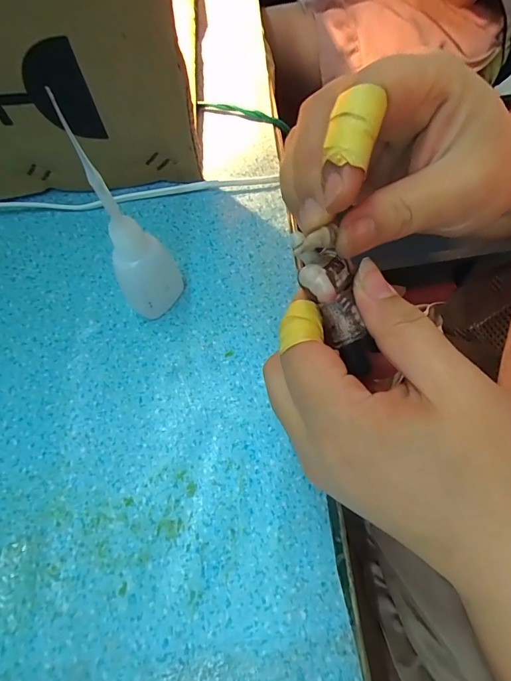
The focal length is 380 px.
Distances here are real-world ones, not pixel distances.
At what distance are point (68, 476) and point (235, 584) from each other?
9.7cm

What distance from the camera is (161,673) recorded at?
153mm

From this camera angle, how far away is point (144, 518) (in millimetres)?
180

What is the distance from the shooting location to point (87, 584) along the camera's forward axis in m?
0.169

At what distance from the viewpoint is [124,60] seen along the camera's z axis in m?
0.206

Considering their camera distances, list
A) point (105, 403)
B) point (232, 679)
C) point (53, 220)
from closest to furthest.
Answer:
1. point (232, 679)
2. point (105, 403)
3. point (53, 220)

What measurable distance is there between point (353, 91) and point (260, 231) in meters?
0.136

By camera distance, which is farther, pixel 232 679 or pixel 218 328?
pixel 218 328

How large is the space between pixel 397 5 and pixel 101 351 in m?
0.729

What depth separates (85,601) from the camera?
0.543ft

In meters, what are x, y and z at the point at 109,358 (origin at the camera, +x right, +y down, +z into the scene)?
(-0.085, 0.011, 0.219)

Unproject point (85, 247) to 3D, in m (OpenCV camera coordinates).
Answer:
(-0.116, -0.063, 0.257)

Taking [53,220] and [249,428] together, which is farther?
[53,220]

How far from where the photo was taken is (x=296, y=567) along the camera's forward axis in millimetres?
168

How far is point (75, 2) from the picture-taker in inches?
6.99

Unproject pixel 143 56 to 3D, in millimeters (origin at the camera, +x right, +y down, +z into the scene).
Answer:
(-61, -155, 205)

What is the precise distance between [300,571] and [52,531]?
4.61 inches

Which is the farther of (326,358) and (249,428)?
(249,428)

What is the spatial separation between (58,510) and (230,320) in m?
0.132

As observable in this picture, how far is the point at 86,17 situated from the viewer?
0.605 feet

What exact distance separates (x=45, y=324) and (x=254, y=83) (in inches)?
22.10

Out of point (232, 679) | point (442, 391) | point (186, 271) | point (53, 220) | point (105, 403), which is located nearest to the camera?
point (442, 391)

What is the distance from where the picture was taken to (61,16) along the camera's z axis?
0.182m
